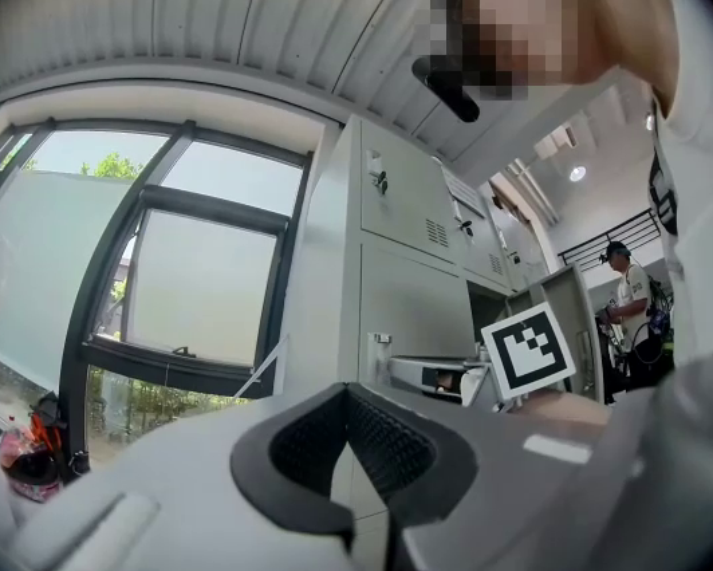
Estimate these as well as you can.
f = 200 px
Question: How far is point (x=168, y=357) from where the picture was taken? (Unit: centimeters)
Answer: 67.3 cm

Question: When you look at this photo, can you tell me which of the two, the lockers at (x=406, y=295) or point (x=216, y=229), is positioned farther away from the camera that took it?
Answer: point (x=216, y=229)

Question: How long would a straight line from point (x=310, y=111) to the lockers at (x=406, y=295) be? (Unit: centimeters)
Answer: 150.5 cm

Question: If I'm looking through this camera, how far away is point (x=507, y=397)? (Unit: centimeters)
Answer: 13.0 cm

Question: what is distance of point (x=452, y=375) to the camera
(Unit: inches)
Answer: 7.2 in

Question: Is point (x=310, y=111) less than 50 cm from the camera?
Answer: no

